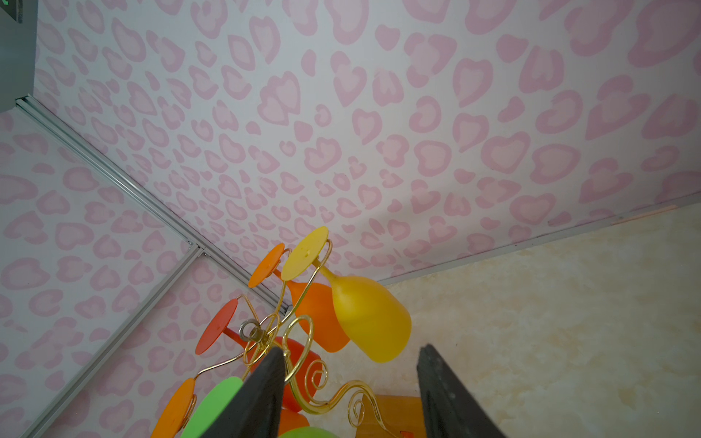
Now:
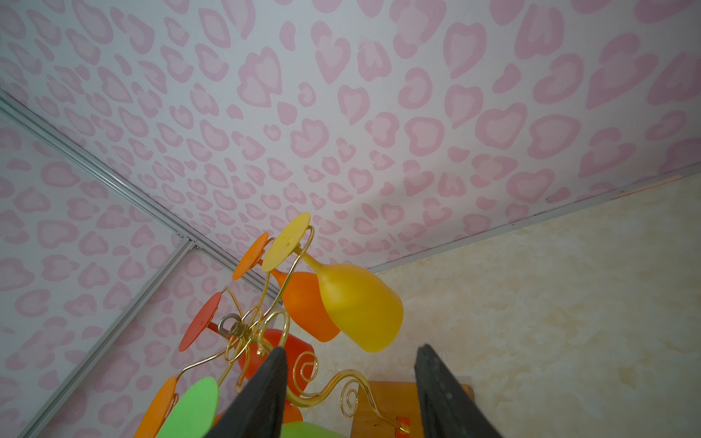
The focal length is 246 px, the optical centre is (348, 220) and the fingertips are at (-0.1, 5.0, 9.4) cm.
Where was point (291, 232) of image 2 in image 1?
[309, 244]
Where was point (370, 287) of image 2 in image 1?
[381, 299]
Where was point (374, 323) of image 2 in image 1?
[383, 335]
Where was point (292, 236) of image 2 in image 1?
[311, 248]
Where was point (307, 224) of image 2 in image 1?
[326, 237]
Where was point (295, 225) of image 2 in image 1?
[313, 237]
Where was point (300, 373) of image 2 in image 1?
[311, 380]
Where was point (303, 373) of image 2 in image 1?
[313, 380]
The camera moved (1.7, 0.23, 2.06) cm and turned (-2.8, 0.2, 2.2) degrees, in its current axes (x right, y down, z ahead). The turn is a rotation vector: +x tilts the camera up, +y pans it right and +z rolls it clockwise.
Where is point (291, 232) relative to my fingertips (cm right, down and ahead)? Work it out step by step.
Same point in image 1: (309, 244)
Lens distortion: small
Without the rotation = (309, 244) rotated by (2.8, -0.2, -2.2) degrees = (309, 233)
Shift in x = 309 - 291 = 18 px
Pixels from centre = 309 - 348 = -39 px
Depth = (focal length * move right - pixels from centre * move ahead) / shift = (246 * 1.7 - (-39) * 2.06) / 18 = (418.2 - (-80.34)) / 18 = 498.54 / 18 = 27.7 cm
Right of the camera = (x - centre x) * depth / focal length = (291 - 348) * 27.7 / 246 = -6.4 cm
Down from the camera = (y - centre y) * depth / focal length = (232 - 220) * 27.7 / 246 = 1.4 cm
From the fingertips = (right, down, depth) - fingertips = (-6.4, 1.4, 27.7) - (-0.1, 5.0, 9.4) = (-6.3, -3.6, 18.3) cm
Would closing now pinch that exact spot? no
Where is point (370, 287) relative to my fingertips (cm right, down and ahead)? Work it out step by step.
Same point in image 1: (381, 299)
Lens distortion: small
Without the rotation = (381, 299) rotated by (2.8, -0.2, -2.2) degrees = (382, 285)
Shift in x = 382 - 370 = 12 px
Pixels from centre = 382 - 348 = 34 px
Depth = (focal length * move right - pixels from centre * move ahead) / shift = (246 * 1.7 - 34 * 2.06) / 12 = (418.2 - 70.04) / 12 = 348.16 / 12 = 29.0 cm
Right of the camera: about 2.6 cm
Down from the camera: about 7.4 cm
From the fingertips = (right, down, depth) - fingertips = (2.6, 7.4, 29.0) - (-0.1, 5.0, 9.4) = (2.7, 2.4, 19.6) cm
Would closing now pinch that exact spot? no
